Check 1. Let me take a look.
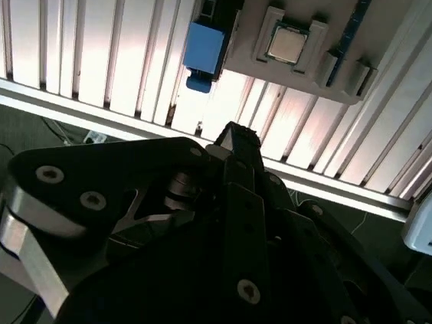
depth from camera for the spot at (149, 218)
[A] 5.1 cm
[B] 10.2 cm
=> [B]
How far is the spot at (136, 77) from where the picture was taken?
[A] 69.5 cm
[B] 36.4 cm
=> [B]
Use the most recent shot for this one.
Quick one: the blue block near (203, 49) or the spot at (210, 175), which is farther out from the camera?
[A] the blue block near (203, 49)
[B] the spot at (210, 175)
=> [A]
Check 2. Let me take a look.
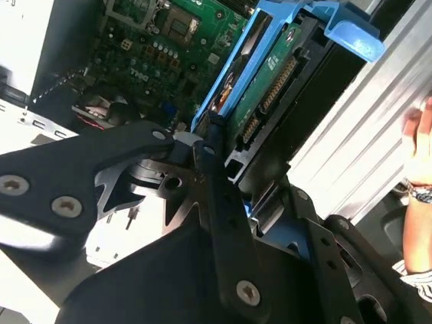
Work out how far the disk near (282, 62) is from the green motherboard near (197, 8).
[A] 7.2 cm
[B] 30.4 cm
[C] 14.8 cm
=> [B]
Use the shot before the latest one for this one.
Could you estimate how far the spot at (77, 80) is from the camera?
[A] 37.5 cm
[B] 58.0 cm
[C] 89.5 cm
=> [A]
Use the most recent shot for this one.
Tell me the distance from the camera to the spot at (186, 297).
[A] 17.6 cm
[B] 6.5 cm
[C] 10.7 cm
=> [B]
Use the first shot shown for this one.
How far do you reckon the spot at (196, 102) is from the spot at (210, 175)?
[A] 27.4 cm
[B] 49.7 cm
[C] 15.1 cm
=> [A]
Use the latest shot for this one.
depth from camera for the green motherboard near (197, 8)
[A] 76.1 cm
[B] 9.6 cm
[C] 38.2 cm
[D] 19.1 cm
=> [C]
